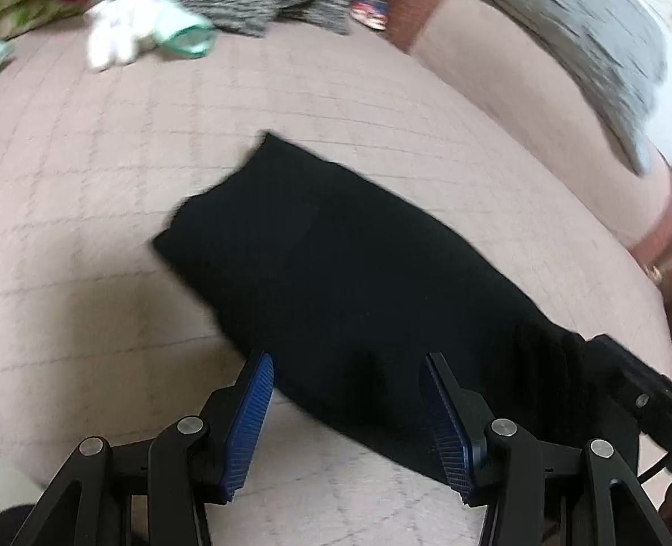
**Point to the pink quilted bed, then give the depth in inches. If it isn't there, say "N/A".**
[83, 270], 5.3 inches

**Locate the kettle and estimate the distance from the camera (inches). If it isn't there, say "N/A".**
N/A

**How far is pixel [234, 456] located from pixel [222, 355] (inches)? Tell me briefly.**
My estimate is 3.1 inches.

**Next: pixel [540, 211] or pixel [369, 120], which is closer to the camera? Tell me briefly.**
It's pixel [369, 120].

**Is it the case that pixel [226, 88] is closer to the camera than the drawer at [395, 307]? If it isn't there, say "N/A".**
N/A

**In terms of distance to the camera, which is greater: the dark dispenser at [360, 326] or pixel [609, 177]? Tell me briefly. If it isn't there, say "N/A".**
N/A

